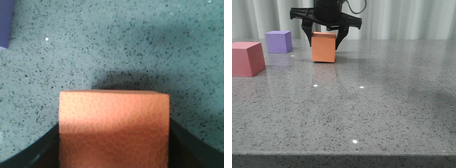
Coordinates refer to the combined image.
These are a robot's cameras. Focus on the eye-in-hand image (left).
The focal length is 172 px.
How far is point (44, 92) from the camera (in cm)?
17.1
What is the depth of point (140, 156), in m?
0.086
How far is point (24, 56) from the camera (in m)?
0.179
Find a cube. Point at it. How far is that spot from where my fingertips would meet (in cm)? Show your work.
Where the fingertips would meet: at (115, 127), depth ≈ 11.7 cm
Cube: at (113, 127), depth ≈ 8.8 cm
Forward = object depth − fingertip depth = 8.8 − 11.7 = -2.9 cm
Right of the fingertips ≈ -0.1 cm
Down from the fingertips ≈ -0.8 cm
Distance = √(forward² + right² + down²) = √((-2.9)² + (-0.1)² + (-0.8)²) = 3.0 cm
